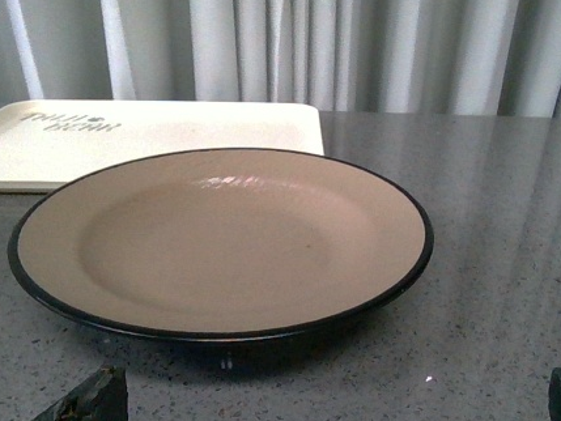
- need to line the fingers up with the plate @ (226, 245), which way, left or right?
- Left
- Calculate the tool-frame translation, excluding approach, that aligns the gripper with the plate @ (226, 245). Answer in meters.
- 0.045 meters left, 0.083 meters down
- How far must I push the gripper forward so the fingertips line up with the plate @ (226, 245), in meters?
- 0.213 meters
